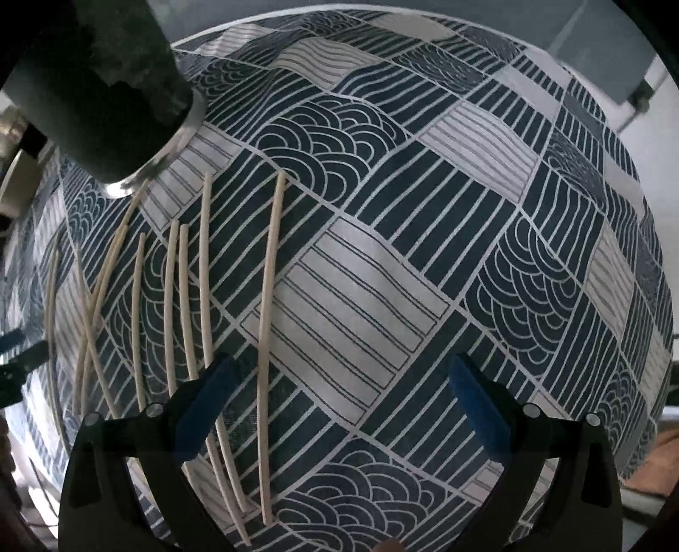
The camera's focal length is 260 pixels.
1. what is distance between the surface at [270, 64] and the surface at [174, 206]
(a) 15cm
(b) 3cm
(c) 7cm
(d) 33cm
(a) 15cm
2. How far off is the surface at [528, 373] from the surface at [273, 84]?
(a) 14cm
(b) 48cm
(c) 26cm
(d) 90cm
(c) 26cm
3. How far from the surface at [485, 232] is the surface at [381, 368]?
(a) 9cm
(b) 15cm
(a) 9cm
4. Work out how far the surface at [174, 206] is from the camera's viewpoint.
(a) 13cm
(b) 7cm
(a) 13cm
5. The surface at [273, 84]: less than 30cm from camera?
(a) No
(b) Yes
(b) Yes
6. The surface at [270, 64] — depth?
(a) 16cm
(b) 9cm
(c) 31cm
(a) 16cm
7. What's the distance from my viewpoint to the surface at [232, 353]?
(a) 19cm
(b) 12cm
(c) 54cm
(d) 32cm
(b) 12cm
8. What's the camera depth reading for the surface at [485, 232]?
(a) 23cm
(b) 13cm
(c) 40cm
(b) 13cm
